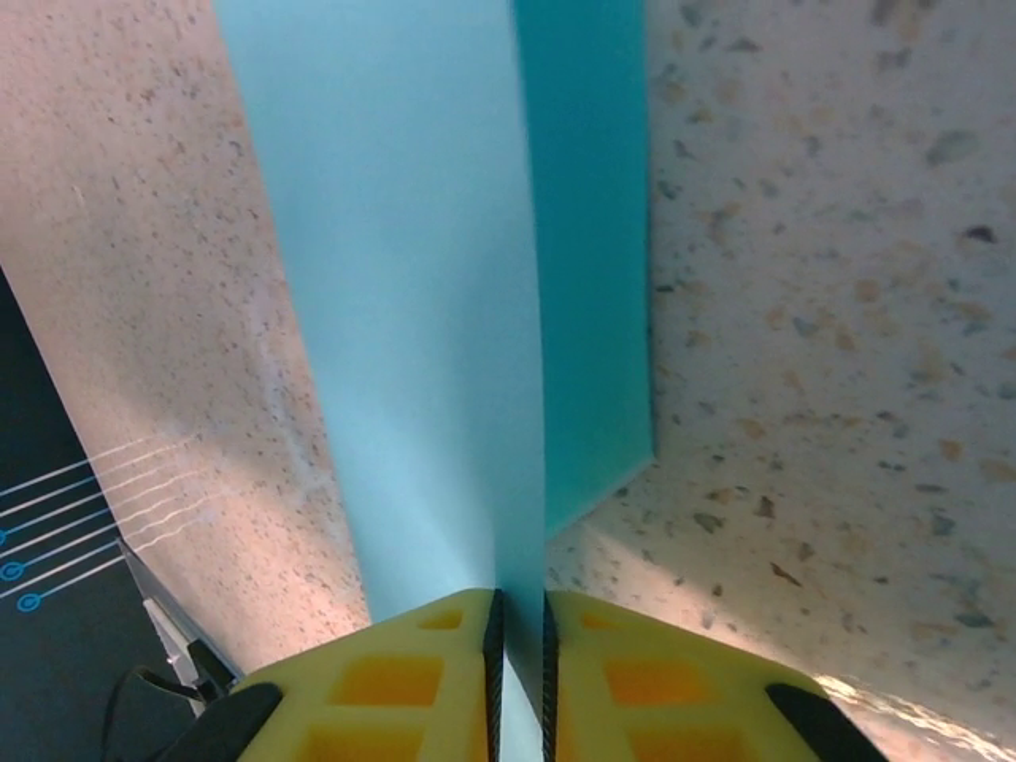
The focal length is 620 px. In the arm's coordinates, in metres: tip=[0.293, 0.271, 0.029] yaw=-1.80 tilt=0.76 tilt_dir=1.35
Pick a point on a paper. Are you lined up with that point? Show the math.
Paper: pixel (411, 286)
Spot straight below the gripper: (519, 618)
Gap right in the picture ≈ -0.040 m
Gap up in the picture ≈ 0.039 m
Picture right, in the arm's axes = (cos(yaw), sin(yaw)) = (cos(-1.80), sin(-1.80)) = (-0.227, -0.974)
Picture up, in the arm's axes = (-sin(yaw), cos(yaw)) = (0.974, -0.227)
Move = gap right × picture right + gap up × picture up = -0.040 × (-0.227, -0.974) + 0.039 × (0.974, -0.227) = (0.047, 0.030) m
Goal = tip + move = (0.293, 0.271) + (0.047, 0.030) = (0.340, 0.301) m
Length of the move = √(0.047² + 0.030²) = 0.056 m
Lined up (within 0.02 m)? 0.056 ≥ 0.02, so no
